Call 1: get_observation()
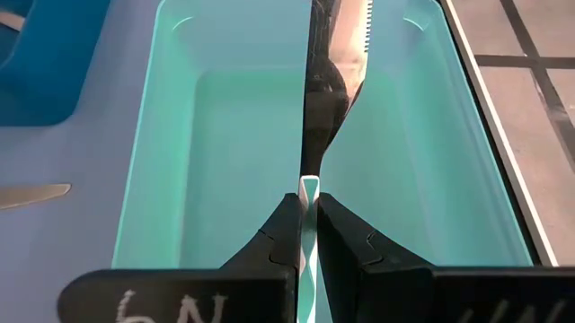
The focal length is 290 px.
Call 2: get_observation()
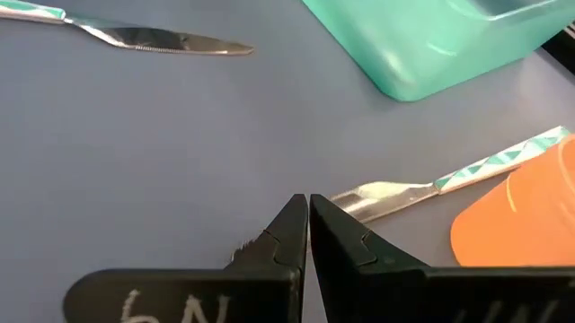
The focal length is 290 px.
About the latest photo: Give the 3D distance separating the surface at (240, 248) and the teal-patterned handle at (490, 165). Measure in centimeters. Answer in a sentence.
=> The actual distance between the surface at (240, 248) and the teal-patterned handle at (490, 165) is close to 15 cm.
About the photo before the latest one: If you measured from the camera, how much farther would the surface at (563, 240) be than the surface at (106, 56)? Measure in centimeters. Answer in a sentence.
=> The surface at (563, 240) is farther from the camera than the surface at (106, 56) by 75 cm.
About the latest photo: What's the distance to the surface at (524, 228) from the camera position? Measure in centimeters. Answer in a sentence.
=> The estimated depth of the surface at (524, 228) from the camera is 10 cm.
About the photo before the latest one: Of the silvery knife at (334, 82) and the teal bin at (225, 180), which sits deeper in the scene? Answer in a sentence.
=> Looking at the silvery knife at (334, 82) and the teal bin at (225, 180), the one further back is the teal bin.
